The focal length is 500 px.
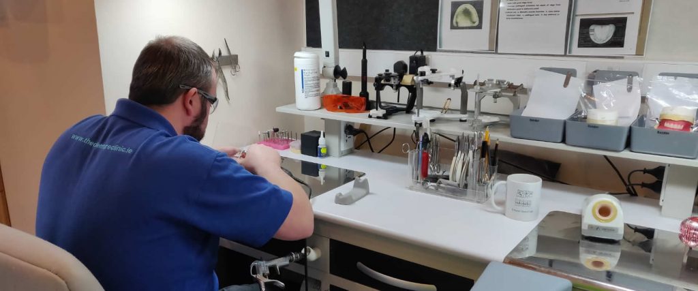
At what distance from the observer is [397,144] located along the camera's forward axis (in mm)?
2186

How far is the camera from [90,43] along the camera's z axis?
5.51ft

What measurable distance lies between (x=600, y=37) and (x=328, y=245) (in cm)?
112

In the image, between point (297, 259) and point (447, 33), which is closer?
point (297, 259)

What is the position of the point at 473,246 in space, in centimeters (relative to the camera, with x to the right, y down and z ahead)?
(31, 25, 122)

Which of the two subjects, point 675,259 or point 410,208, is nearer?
point 675,259

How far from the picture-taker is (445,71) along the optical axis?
1793 mm

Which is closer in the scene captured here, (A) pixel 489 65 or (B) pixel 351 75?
(A) pixel 489 65

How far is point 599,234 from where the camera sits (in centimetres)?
126

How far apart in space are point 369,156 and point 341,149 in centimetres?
13

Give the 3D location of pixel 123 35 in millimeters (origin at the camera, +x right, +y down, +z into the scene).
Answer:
(-776, -377, 1703)

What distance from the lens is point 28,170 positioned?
2.15m

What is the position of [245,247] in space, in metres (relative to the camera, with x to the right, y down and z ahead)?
(-0.33, 0.33, 1.60)

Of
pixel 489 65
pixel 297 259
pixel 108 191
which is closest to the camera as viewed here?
pixel 108 191

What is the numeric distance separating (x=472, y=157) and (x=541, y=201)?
27 cm

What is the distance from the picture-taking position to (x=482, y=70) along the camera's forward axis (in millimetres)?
1866

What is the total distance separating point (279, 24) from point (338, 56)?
39cm

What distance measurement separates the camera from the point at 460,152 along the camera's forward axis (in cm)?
157

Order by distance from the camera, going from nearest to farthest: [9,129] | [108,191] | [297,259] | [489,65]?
[108,191] < [297,259] < [489,65] < [9,129]

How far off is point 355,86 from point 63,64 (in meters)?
1.16

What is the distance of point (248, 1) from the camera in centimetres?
210

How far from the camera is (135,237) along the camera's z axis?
104 cm

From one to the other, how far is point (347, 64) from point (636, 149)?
120 cm
